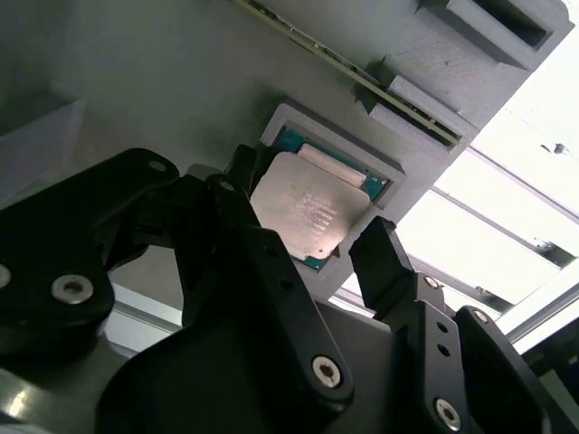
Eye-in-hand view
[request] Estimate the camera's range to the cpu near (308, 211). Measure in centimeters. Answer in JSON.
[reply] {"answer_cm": 14.8}
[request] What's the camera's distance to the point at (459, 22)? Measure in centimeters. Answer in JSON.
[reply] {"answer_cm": 10.8}
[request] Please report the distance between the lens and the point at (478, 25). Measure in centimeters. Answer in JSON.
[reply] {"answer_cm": 10.2}
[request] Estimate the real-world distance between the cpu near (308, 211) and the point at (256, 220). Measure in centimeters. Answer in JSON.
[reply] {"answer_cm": 5.0}
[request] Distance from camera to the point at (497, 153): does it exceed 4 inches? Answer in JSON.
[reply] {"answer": true}
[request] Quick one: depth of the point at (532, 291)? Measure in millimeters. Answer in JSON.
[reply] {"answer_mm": 193}
